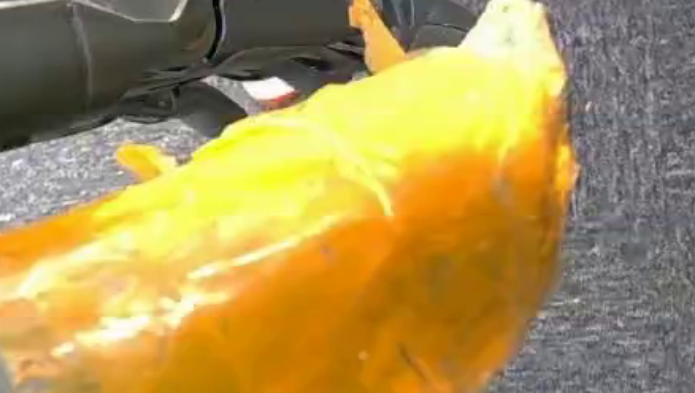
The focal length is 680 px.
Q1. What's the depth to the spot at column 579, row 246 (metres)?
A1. about 0.594 metres

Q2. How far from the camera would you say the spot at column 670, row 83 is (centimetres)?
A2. about 59.7 centimetres

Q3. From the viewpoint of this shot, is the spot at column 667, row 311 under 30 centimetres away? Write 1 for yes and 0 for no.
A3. 0

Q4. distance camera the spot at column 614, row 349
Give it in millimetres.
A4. about 560 millimetres

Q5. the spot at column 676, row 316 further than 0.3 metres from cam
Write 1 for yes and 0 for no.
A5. 1

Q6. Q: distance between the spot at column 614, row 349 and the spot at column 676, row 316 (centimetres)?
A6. about 5.4 centimetres

